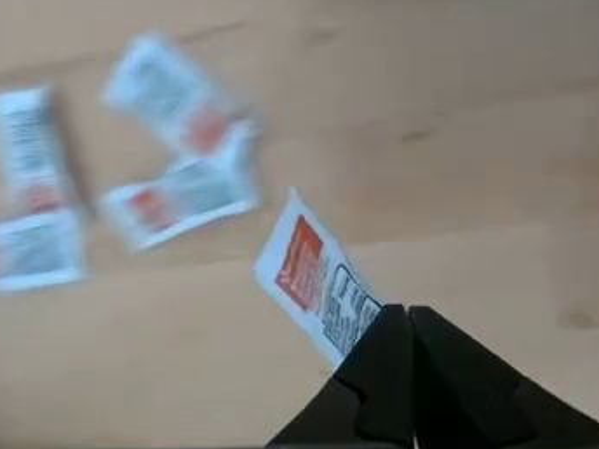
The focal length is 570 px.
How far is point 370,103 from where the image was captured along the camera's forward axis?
0.709 ft

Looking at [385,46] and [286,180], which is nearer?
[385,46]

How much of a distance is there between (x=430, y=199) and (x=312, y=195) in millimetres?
48

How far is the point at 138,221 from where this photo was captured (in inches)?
9.92

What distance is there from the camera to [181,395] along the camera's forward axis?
0.888 feet

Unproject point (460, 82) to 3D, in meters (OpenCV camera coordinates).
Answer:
(0.060, -0.053, 0.206)

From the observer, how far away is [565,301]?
0.710ft

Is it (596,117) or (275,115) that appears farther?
(275,115)

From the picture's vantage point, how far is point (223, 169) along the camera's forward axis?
0.769 ft

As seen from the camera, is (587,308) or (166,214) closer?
(587,308)

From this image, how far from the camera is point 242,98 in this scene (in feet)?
0.745

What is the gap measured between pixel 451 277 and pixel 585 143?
2.85 inches

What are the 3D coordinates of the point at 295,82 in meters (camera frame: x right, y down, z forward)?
(-0.001, -0.055, 0.221)

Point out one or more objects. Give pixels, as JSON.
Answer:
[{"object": "red-printed packet", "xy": [317, 286]}]

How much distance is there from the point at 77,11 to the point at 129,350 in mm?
150

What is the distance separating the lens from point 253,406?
26.3 cm

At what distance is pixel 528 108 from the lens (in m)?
0.202

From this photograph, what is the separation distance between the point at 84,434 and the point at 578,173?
261 mm
